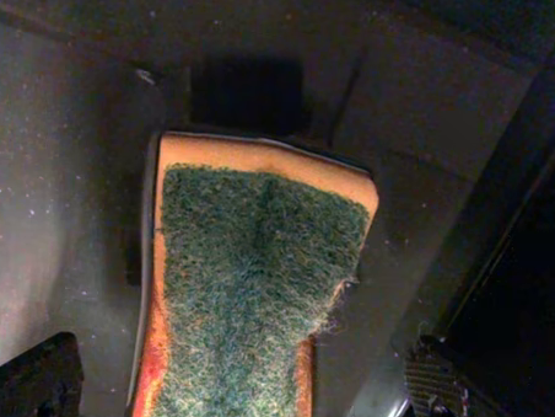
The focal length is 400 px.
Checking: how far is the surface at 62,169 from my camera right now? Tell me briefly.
Looks like 0.112 m.
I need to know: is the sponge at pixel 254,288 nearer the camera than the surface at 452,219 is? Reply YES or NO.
YES
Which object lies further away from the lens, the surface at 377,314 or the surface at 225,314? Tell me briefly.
The surface at 377,314.
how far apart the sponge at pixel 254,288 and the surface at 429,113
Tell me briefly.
Estimated: 0.070 m.
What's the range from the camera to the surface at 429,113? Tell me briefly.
Close to 0.117 m.
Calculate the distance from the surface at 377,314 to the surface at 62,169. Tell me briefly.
Close to 0.108 m.
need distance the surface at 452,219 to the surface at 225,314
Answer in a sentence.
My estimate is 0.075 m.
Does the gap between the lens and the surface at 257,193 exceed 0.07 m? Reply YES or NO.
YES
